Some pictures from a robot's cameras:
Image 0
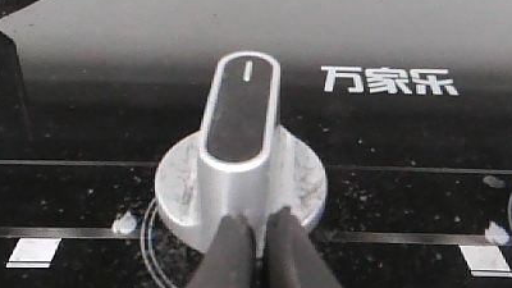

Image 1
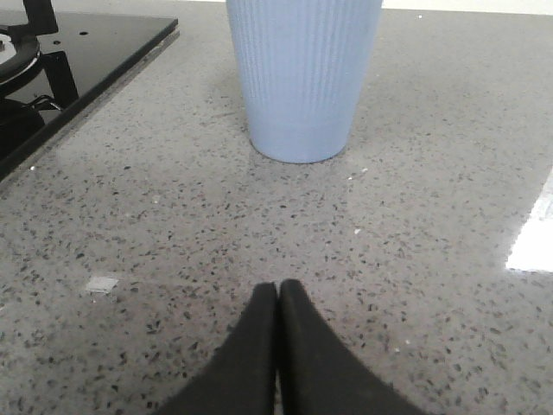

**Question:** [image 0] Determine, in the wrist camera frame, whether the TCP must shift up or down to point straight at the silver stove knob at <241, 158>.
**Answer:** Up, toward the silver stove knob at <241, 158>.

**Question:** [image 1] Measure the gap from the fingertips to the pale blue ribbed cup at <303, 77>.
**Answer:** The gap is 4.5 inches.

